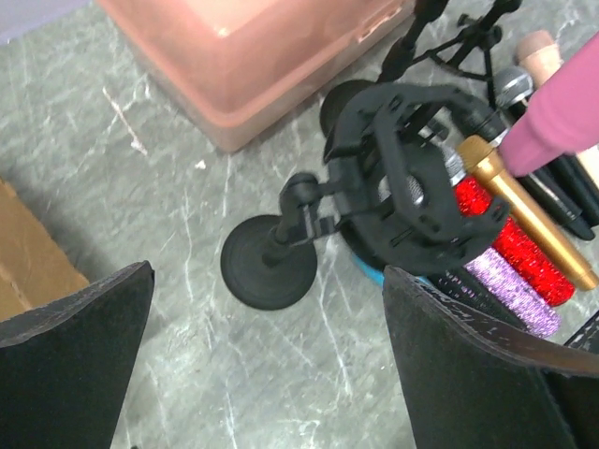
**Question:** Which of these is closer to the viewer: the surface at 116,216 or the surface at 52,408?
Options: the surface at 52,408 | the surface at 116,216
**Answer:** the surface at 52,408

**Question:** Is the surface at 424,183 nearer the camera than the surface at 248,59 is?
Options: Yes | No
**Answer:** Yes

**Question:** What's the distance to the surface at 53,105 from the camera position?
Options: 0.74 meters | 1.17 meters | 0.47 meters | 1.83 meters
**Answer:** 0.47 meters

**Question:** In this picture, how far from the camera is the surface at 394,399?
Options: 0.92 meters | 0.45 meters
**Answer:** 0.45 meters

